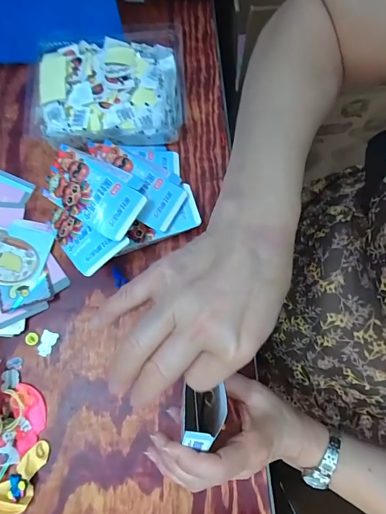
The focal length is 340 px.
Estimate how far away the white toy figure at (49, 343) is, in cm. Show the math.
Edge pixels: (52, 332), (40, 356)
Real size ≈ 3.4 cm
Size in pixels = √((52 − 40)² + (356 − 332)²) = 27 px
Distance = focal length × real size ÷ size in pixels = 340 × 3.4 ÷ 27 = 42.8 cm
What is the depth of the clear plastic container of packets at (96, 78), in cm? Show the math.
Edge pixels: (27, 89), (185, 89)
Real size ≈ 22.5 cm
Size in pixels = 185 − 27 = 158 px
Distance = focal length × real size ÷ size in pixels = 340 × 22.5 ÷ 158 = 48.4 cm
